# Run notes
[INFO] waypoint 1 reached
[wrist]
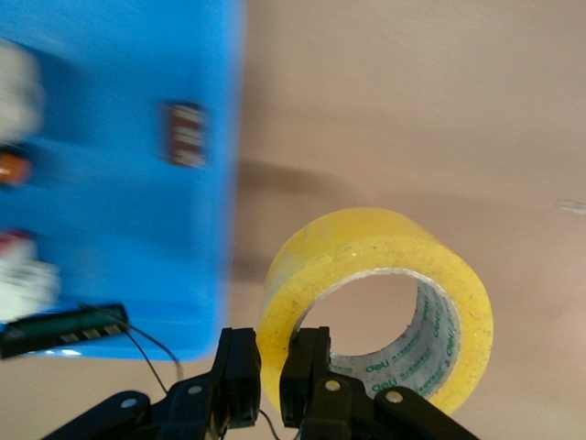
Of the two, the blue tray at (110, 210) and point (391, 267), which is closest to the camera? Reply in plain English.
In the comparison between the blue tray at (110, 210) and point (391, 267), the closer to the camera is point (391, 267).
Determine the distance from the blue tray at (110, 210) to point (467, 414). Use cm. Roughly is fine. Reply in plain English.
Measured point to point, the blue tray at (110, 210) and point (467, 414) are 48 cm apart.
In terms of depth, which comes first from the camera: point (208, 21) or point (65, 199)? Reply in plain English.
In the depth comparison of point (208, 21) and point (65, 199), the closer one is point (208, 21).
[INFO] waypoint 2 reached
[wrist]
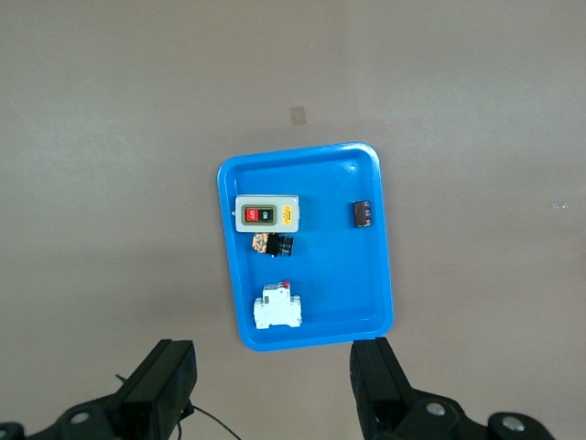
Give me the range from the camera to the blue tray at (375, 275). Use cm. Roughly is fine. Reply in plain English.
From the viewpoint of this photo, the blue tray at (375, 275) is 61 cm away.
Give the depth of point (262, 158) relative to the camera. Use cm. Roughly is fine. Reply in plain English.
In camera coordinates, point (262, 158) has a depth of 58 cm.
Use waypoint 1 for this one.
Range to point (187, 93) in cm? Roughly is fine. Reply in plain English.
The depth of point (187, 93) is 26 cm.
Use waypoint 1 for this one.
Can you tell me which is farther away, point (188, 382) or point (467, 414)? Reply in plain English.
Comparing how far point (188, 382) and point (467, 414) are from the camera, the farther is point (467, 414).
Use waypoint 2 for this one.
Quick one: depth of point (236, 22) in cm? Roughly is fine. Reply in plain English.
The depth of point (236, 22) is 57 cm.
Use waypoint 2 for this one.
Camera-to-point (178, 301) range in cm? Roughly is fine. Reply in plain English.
Point (178, 301) has a depth from the camera of 63 cm.
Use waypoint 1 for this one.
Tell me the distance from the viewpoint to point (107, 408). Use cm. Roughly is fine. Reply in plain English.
Point (107, 408) is at a depth of 10 cm.
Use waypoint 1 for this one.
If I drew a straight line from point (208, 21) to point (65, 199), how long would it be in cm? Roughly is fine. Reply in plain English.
The Euclidean distance from point (208, 21) to point (65, 199) measures 18 cm.
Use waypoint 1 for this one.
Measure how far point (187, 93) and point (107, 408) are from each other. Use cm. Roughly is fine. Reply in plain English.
distance from point (187, 93) to point (107, 408) is roughly 22 cm
